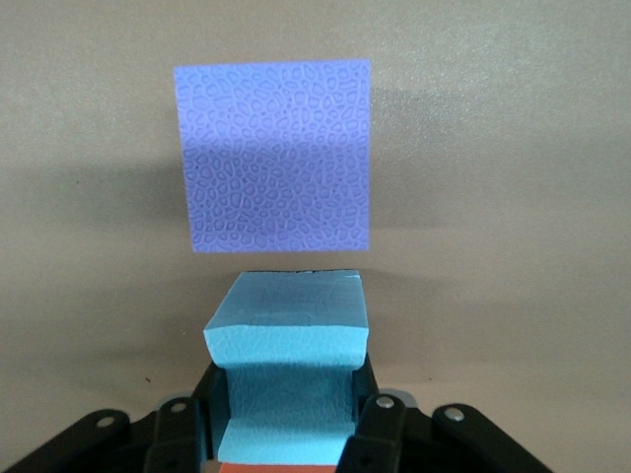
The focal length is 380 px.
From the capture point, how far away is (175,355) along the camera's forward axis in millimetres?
206

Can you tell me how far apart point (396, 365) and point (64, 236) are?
7.21 inches

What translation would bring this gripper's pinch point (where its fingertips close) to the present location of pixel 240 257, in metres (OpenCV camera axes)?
(-0.028, -0.050, 0.026)

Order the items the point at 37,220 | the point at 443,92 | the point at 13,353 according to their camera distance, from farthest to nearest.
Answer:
1. the point at 13,353
2. the point at 37,220
3. the point at 443,92

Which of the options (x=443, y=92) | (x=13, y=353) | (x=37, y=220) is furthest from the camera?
(x=13, y=353)

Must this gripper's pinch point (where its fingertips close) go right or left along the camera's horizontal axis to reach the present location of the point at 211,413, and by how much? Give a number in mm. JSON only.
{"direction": "left", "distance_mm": 24}

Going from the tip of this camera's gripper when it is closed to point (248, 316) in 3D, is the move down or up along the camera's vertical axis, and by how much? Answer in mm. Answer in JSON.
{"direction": "up", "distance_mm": 29}

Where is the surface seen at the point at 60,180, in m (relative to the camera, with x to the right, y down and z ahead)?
(-0.125, -0.028, 0.184)

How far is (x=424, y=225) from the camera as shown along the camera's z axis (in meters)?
0.181

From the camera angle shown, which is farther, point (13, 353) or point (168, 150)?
point (13, 353)

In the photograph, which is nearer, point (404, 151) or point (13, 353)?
point (404, 151)

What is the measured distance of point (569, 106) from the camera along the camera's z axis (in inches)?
6.49

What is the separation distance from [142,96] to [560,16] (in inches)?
7.18

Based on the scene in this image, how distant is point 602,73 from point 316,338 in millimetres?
163

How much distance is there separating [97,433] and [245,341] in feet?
0.176

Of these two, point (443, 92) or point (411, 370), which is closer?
point (443, 92)

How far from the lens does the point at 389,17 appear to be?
6.26 inches

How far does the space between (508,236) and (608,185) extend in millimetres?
49

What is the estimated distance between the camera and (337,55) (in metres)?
0.164

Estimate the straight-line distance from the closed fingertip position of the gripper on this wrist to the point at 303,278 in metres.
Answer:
0.045

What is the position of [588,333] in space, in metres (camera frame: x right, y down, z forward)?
(0.137, 0.048, 0.191)

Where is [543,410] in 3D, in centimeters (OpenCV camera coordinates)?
(12.2, 9.3, 20.4)

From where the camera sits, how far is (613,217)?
176 mm

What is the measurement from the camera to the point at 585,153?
169 mm

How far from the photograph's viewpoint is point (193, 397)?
12.4 centimetres

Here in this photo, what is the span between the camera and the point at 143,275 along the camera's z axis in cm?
19.5

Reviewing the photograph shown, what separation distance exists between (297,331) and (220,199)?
0.076 meters
